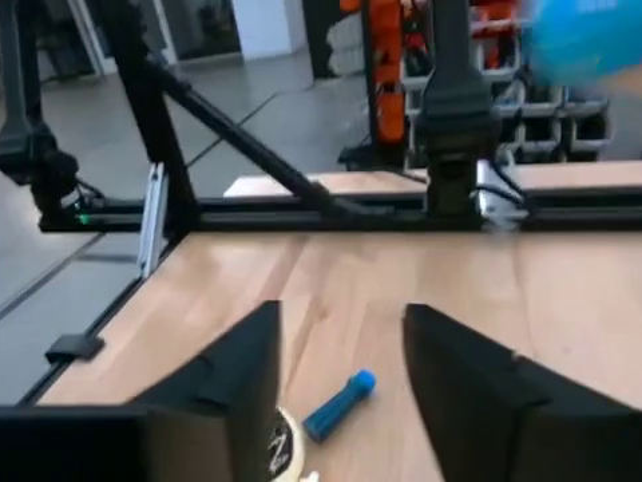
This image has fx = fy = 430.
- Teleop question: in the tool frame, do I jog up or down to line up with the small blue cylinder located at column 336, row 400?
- To aim directly at the small blue cylinder located at column 336, row 400, the end effector must shift, in its own frame, down.
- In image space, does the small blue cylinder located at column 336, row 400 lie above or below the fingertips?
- In the picture, the small blue cylinder located at column 336, row 400 is below the fingertips.
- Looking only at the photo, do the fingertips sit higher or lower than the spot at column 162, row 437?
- The fingertips are higher in the photo.
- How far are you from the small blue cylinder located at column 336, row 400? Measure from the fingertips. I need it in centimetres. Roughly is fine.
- About 23 cm from the small blue cylinder located at column 336, row 400.
